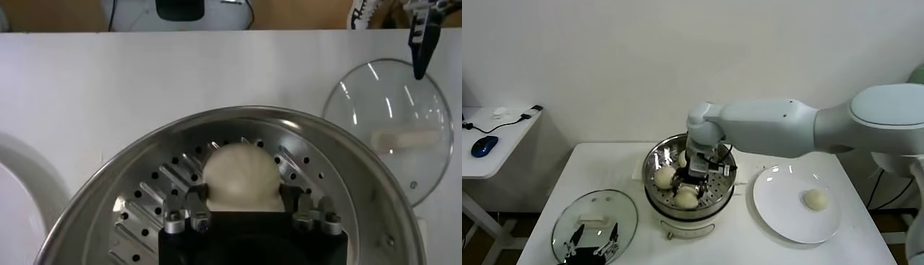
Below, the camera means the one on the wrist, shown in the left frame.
| closer: pixel <137, 69> or pixel <271, 13> | pixel <137, 69> |
| closer one (pixel <19, 84>, pixel <347, 169>) | pixel <347, 169> |
| camera range to pixel <399, 229> (cm) | 20.9 |
| pixel <140, 44> distance from viewpoint (cm) | 36.0 |
